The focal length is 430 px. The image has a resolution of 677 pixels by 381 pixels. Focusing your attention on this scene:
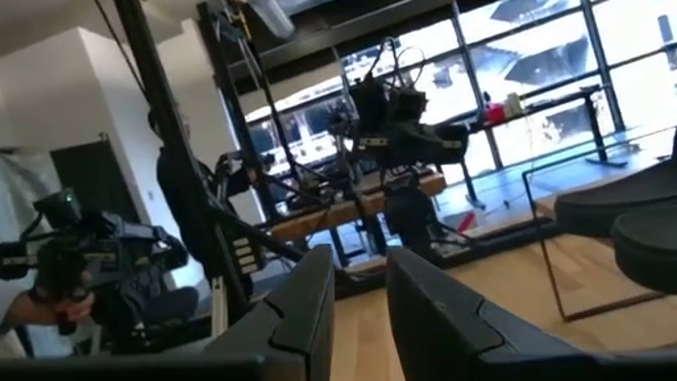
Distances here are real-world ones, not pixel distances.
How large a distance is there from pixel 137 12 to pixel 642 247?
2.642 feet

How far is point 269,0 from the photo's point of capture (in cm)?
340.5

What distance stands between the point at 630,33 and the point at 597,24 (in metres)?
0.278

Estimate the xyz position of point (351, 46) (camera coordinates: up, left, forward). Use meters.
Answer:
(1.400, -0.120, 4.184)

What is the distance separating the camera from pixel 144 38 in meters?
0.743

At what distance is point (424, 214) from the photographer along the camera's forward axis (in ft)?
2.486

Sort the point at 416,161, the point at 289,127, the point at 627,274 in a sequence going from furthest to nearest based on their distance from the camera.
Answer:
the point at 289,127
the point at 416,161
the point at 627,274

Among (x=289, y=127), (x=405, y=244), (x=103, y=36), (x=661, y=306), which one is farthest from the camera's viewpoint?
(x=289, y=127)

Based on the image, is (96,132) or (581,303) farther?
(96,132)

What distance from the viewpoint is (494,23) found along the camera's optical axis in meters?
3.946

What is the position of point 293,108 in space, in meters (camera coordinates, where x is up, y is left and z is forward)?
(0.826, 0.461, 4.335)

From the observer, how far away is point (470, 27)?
3986 millimetres

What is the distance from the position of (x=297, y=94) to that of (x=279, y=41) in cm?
54.1

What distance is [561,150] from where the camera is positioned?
3964 mm

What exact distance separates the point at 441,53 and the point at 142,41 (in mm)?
3716

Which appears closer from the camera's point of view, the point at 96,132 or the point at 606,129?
the point at 96,132

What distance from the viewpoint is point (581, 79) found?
388.5 cm

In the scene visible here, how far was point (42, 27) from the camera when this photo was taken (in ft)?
11.286

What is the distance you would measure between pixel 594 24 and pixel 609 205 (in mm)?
4313

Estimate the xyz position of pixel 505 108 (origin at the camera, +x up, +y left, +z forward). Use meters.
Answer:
(0.753, -1.533, 3.977)

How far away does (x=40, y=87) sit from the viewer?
3502 millimetres

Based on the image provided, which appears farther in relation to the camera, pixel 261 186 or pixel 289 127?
pixel 289 127

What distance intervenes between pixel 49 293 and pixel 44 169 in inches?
119.28
